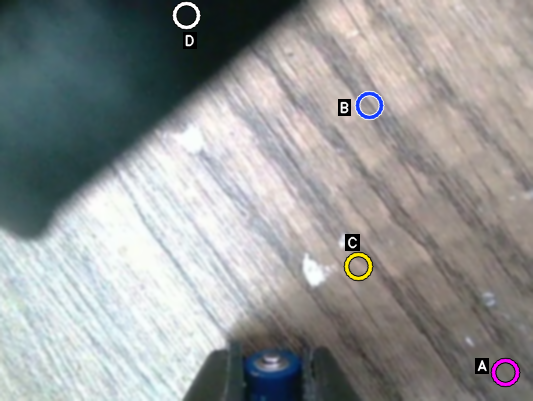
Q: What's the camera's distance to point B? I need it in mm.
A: 88 millimetres
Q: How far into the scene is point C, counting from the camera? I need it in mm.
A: 92 millimetres
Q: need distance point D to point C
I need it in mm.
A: 54 millimetres
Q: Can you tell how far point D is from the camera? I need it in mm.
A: 93 millimetres
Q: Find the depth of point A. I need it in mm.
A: 89 millimetres
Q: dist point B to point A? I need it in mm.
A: 52 millimetres
